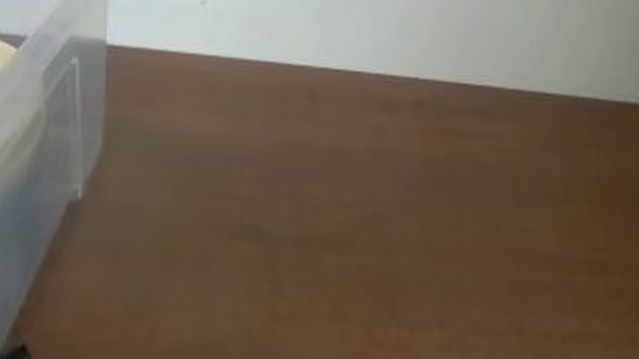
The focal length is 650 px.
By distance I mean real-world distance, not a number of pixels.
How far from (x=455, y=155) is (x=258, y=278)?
0.214 m

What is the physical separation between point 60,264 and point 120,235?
1.48 inches

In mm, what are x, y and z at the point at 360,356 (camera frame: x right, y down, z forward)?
(21, 87, 324)

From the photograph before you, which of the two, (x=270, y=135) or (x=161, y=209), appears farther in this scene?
(x=270, y=135)

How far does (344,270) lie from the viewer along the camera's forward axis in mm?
376

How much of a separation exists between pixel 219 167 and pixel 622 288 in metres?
0.273

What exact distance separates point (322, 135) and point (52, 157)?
0.224 meters

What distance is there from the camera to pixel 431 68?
61.8 cm

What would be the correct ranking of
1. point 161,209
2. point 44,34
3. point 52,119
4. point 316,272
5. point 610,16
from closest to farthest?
point 44,34
point 52,119
point 316,272
point 161,209
point 610,16

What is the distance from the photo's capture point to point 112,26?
0.599m

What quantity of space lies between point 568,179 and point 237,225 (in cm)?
26.2

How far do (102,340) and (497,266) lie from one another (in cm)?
22.8

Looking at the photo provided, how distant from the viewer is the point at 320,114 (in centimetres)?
53.9

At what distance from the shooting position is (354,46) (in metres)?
0.608

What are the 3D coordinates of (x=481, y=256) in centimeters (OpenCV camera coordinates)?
(10.1, 4.8, 40.1)

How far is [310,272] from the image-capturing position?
37.1cm

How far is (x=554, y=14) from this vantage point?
0.587 m

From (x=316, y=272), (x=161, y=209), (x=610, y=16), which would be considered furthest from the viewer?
(x=610, y=16)

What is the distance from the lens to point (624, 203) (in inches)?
18.61

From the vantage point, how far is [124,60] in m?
0.582

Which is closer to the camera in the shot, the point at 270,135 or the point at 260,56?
the point at 270,135

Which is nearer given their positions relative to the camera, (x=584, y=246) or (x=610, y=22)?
(x=584, y=246)

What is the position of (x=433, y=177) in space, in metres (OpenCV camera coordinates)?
(0.085, -0.002, 0.472)
